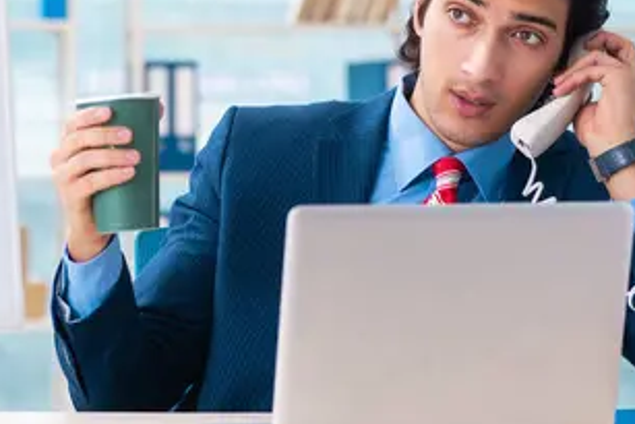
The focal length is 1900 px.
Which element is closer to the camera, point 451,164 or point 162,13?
point 451,164

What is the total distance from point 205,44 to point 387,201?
10.2 feet

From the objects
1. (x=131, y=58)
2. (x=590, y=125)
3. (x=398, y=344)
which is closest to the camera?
(x=398, y=344)

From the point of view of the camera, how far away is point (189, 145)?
4924mm

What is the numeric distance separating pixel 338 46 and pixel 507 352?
3.84 meters

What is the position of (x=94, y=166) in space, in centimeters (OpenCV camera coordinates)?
(-22, -4, 183)

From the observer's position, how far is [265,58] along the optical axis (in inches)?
210

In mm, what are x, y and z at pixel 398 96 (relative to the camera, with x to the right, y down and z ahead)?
(99, -143, 2347)

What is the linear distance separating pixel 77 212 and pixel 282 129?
17.1 inches

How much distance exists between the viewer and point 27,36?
5093 mm

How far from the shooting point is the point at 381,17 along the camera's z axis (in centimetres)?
513

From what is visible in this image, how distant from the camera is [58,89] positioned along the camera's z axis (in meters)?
5.06

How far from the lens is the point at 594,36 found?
2342 mm

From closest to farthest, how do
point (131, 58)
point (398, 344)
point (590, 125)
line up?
1. point (398, 344)
2. point (590, 125)
3. point (131, 58)

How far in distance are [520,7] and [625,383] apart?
3.61m

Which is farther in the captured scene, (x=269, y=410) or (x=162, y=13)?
(x=162, y=13)

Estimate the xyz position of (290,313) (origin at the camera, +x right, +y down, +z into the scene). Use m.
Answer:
(-0.02, 0.08, 1.55)

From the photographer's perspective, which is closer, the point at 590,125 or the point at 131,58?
the point at 590,125

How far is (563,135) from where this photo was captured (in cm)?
236

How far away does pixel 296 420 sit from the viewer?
1.58 metres

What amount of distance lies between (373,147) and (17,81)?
2.93 metres

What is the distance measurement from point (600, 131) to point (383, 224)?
0.71 m

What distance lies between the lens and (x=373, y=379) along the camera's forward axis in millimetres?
1594
